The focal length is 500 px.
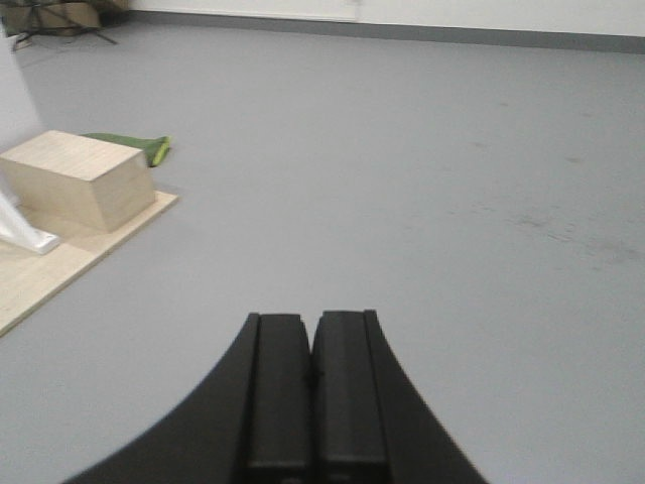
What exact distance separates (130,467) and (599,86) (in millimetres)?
2789

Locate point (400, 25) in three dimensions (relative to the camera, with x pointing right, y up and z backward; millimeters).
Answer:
(575, 1245, -3206)

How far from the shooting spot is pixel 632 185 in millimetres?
1684

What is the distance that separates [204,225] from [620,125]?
1.712 metres

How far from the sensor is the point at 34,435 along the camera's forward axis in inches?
41.46

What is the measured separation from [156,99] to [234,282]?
1577 millimetres

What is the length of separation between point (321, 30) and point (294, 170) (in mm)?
1910

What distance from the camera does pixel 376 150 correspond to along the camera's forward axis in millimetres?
2004

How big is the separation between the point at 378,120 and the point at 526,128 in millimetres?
616

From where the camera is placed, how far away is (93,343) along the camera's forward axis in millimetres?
1255

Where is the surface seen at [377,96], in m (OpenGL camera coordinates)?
(0.330, 0.613, -2.470)

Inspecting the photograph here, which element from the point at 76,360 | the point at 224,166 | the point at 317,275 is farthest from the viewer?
the point at 224,166

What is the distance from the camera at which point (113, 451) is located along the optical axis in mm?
991

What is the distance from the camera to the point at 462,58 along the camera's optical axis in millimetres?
2833

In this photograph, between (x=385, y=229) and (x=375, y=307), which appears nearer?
(x=375, y=307)

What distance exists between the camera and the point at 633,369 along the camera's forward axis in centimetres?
109.0

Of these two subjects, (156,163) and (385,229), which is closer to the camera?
(385,229)

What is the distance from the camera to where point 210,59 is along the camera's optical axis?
10.224 ft

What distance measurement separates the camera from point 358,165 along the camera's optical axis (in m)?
1.910

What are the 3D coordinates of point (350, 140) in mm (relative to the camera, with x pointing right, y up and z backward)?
(166, 334, -2096)

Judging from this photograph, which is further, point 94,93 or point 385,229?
point 94,93

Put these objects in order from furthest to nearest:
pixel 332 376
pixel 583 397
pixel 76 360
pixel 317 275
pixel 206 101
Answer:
pixel 206 101, pixel 317 275, pixel 76 360, pixel 583 397, pixel 332 376

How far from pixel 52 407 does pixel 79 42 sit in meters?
3.245
